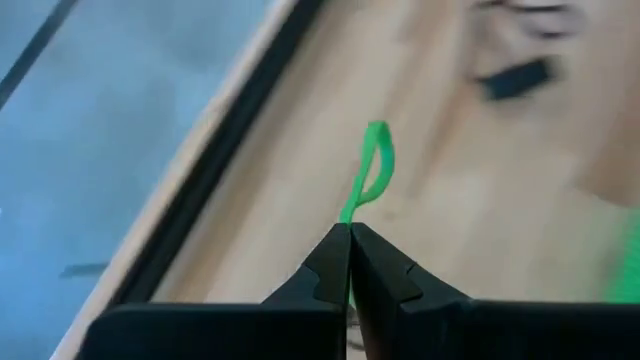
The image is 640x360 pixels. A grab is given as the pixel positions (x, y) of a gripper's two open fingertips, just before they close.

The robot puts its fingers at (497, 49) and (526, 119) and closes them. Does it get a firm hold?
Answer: Yes

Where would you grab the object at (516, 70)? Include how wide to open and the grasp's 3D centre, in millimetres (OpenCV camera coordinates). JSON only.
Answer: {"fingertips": [[502, 61], [520, 107]], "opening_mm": 39, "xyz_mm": [145, -76, 246]}

